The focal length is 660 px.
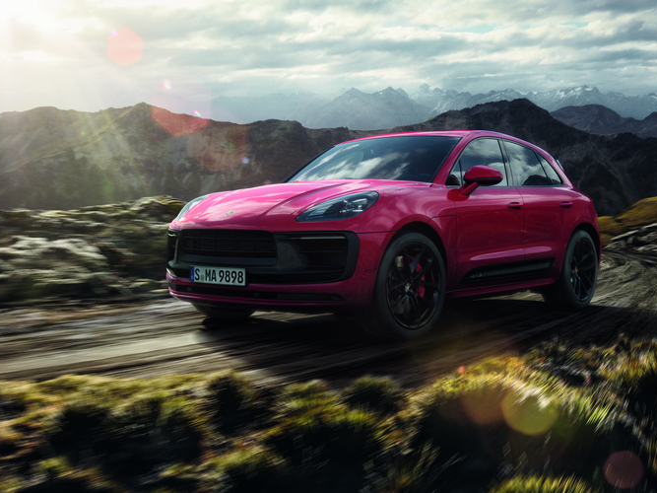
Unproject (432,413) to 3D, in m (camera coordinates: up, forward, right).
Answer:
(-0.66, 2.68, 0.41)

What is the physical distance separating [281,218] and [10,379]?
187 cm

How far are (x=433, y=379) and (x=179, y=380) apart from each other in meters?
1.33

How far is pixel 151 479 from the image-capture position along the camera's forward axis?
2019 millimetres

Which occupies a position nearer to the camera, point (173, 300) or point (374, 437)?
point (374, 437)

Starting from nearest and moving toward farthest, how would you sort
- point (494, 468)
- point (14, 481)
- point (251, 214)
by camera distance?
point (14, 481)
point (494, 468)
point (251, 214)

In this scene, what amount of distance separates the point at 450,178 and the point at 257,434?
10.8 ft

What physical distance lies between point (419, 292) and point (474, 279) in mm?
700

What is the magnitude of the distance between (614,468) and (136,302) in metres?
4.93

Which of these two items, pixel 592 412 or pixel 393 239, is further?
pixel 393 239

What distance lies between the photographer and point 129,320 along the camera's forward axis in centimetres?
535

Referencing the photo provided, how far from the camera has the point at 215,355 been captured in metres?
4.11

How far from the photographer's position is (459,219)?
505 cm

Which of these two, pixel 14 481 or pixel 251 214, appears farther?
pixel 251 214

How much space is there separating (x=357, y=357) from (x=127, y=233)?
542cm

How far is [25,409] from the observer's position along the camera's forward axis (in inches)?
99.4

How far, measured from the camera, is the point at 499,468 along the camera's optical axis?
228cm

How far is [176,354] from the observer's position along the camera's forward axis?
410cm

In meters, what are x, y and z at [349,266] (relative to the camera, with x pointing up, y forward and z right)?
(-0.13, 4.21, 0.13)

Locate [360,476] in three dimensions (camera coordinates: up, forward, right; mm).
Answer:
(-732, 2130, 98)

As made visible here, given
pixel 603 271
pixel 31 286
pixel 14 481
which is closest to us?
pixel 14 481

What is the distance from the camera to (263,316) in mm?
5695

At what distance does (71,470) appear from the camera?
79.2 inches
